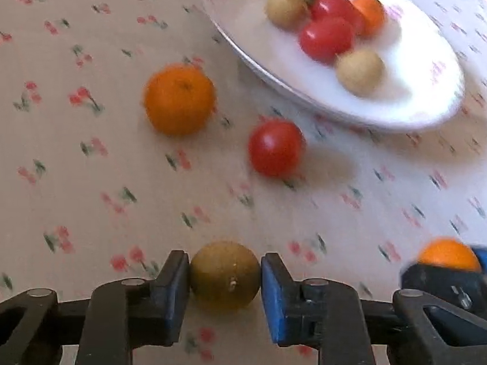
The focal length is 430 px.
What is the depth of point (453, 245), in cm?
17.9
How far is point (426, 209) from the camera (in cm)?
23.2
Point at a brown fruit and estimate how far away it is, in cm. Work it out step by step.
Pixel: (224, 269)
Edges: (225, 241), (225, 311)
Apparent span = 311 - 241 = 70 px
Actual span ~ 2.5 cm
Depth = focal length * actual span / apparent span = 430 * 2.5 / 70 = 15.4 cm
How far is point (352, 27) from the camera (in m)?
0.271
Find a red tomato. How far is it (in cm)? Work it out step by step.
Pixel: (275, 145)
Edges: (276, 119), (276, 177)
Apparent span = 177 - 119 = 58 px
Actual span ~ 2.7 cm
Depth = focal length * actual span / apparent span = 430 * 2.7 / 58 = 20.0 cm
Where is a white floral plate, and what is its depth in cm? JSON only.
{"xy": [419, 92], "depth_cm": 26.7}
